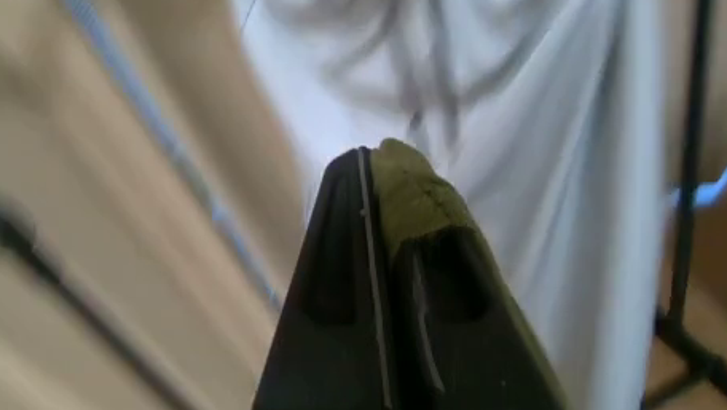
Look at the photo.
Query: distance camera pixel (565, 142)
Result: 0.361 meters
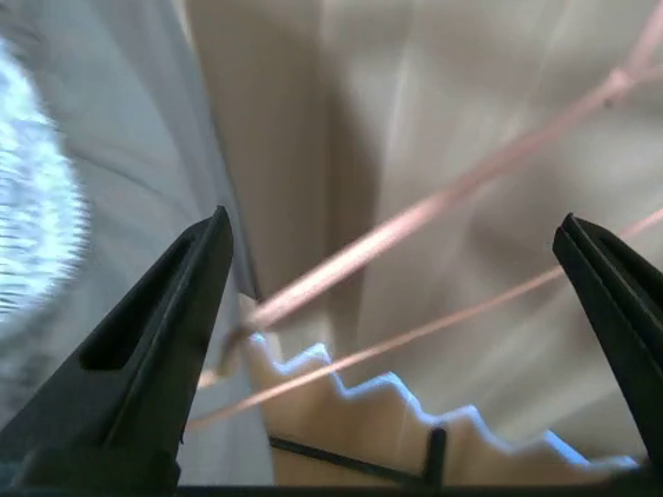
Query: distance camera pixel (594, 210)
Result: 0.398 meters
